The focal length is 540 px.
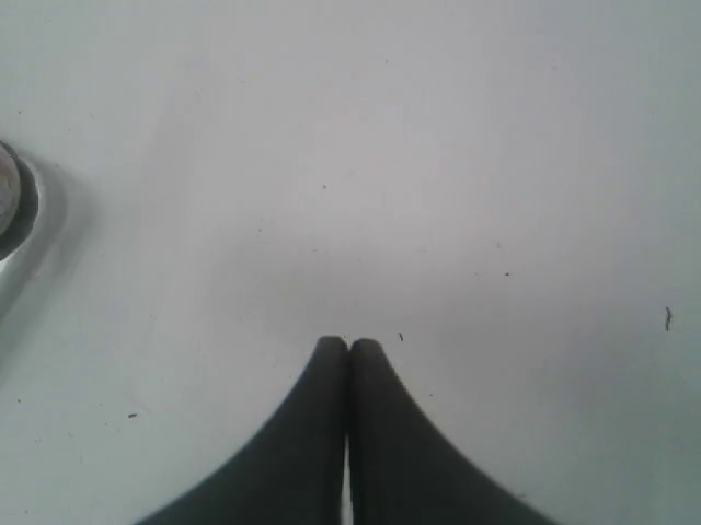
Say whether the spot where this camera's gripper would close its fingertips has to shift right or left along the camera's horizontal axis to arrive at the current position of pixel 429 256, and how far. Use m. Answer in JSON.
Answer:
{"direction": "right", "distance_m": 0.051}

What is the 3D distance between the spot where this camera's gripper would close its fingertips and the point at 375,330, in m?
0.204

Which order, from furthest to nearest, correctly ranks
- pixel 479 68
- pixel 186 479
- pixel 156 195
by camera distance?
pixel 479 68
pixel 156 195
pixel 186 479

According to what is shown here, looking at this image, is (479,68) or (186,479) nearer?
(186,479)

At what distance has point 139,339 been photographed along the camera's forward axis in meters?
0.313

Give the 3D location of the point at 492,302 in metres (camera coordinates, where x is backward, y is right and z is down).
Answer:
(-0.329, 0.087, 0.039)

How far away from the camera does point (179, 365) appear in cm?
31.1

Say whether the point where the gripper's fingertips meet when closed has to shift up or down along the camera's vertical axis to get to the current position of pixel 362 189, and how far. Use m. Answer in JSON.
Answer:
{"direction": "up", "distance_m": 0.063}

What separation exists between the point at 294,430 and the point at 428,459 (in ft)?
0.066

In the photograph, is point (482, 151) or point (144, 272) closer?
point (144, 272)

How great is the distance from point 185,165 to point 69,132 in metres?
0.073

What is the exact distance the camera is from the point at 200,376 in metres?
0.311

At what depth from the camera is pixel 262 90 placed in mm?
346

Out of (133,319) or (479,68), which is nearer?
(133,319)

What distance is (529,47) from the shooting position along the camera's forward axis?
36.2 cm

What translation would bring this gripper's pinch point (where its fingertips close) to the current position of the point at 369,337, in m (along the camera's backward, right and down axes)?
(-0.201, 0.013, 0.027)

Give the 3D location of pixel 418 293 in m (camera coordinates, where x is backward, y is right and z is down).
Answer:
(-0.328, 0.043, 0.033)

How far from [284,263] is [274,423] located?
0.246 m

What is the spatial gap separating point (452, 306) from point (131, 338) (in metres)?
0.189

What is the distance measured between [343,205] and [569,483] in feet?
0.684

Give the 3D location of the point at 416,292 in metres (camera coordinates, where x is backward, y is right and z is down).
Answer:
(-0.328, 0.041, 0.033)

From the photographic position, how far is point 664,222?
345 millimetres

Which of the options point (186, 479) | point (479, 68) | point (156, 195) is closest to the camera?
point (186, 479)

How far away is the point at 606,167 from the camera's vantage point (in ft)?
1.148

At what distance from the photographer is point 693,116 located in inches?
14.19

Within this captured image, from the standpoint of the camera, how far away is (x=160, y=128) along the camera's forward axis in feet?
1.105

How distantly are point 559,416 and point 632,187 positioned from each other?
0.152 metres
